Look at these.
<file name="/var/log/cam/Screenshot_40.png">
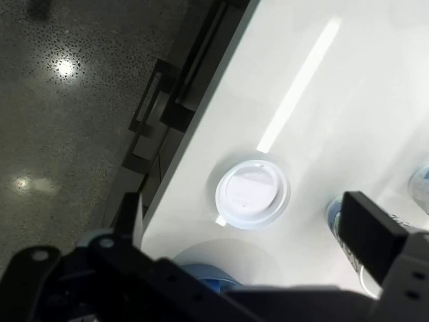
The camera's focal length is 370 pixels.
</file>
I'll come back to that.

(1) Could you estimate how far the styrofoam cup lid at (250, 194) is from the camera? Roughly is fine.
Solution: 48 cm
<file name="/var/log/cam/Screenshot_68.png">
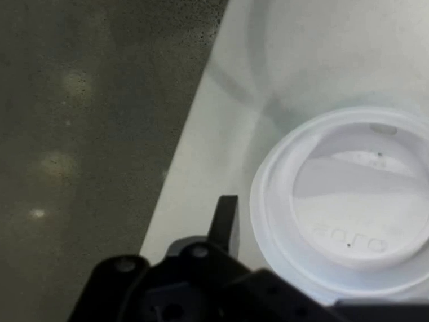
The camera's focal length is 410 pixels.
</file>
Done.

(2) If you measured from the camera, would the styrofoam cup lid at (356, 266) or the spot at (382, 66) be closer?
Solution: The spot at (382, 66)
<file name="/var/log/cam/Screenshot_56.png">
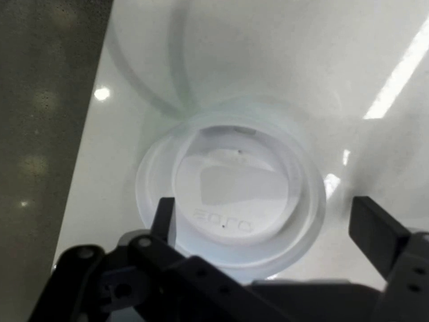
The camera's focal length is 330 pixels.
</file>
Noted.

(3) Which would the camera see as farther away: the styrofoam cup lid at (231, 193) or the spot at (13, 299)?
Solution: The spot at (13, 299)
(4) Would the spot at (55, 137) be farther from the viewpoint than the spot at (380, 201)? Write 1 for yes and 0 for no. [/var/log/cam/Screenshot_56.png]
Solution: 1
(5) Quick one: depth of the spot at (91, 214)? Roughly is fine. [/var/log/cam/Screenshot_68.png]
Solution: 144 cm
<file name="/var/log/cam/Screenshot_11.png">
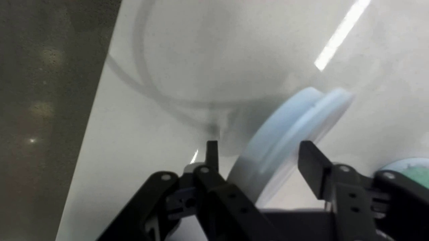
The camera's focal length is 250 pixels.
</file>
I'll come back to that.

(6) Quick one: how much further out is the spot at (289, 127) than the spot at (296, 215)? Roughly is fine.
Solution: 4 cm
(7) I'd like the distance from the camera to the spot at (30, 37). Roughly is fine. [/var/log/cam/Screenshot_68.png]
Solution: 127 cm
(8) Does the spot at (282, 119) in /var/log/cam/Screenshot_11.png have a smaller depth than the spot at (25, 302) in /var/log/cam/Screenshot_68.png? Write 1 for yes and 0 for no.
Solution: 1
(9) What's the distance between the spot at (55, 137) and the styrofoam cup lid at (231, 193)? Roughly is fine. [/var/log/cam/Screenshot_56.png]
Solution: 123 cm
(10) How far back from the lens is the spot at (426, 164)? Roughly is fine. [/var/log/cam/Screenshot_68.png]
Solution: 16 cm
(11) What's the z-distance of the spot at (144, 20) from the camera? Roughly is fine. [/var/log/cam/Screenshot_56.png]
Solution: 15 cm
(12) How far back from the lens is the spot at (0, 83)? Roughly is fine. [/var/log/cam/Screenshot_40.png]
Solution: 120 cm
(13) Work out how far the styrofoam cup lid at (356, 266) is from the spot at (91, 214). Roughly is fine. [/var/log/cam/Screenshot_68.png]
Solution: 135 cm
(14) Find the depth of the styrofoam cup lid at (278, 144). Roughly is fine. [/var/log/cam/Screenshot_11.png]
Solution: 13 cm
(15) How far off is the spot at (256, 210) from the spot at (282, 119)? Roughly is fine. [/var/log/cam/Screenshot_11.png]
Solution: 6 cm
